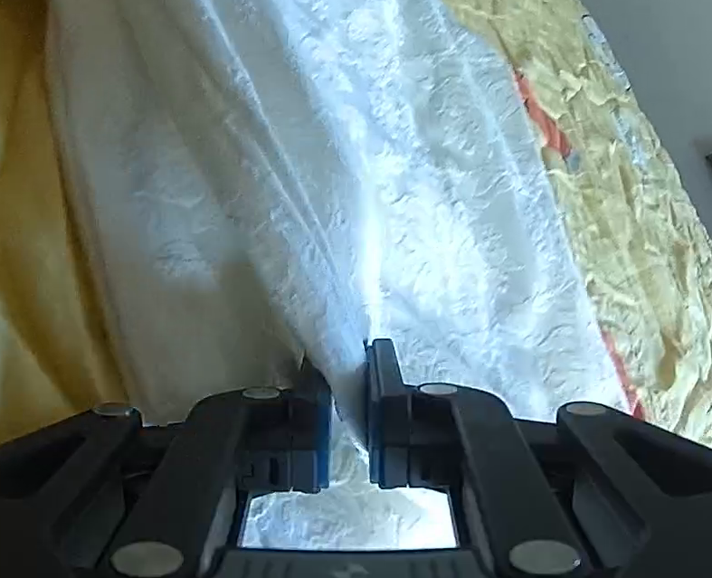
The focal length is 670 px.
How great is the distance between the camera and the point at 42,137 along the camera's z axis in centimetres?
12.3

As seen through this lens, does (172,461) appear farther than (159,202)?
No

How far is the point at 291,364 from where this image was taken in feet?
0.388

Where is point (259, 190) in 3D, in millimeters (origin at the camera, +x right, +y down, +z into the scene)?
(-17, -17, 119)

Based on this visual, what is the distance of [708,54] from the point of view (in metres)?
1.343

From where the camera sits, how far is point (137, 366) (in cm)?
11.7

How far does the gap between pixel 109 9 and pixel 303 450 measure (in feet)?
0.317

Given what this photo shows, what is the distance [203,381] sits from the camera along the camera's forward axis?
4.57 inches

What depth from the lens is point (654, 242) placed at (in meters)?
0.444

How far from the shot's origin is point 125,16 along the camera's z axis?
0.413ft

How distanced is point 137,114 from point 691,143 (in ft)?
5.057

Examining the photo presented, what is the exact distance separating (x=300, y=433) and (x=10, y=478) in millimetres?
43

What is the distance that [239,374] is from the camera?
0.117 meters

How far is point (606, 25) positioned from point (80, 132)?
1.620 metres

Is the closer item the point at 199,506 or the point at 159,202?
the point at 199,506

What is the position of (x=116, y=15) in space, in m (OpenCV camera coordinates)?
(-0.050, -0.056, 0.126)

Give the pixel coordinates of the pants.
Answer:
(264,4)

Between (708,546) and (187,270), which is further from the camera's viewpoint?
(187,270)
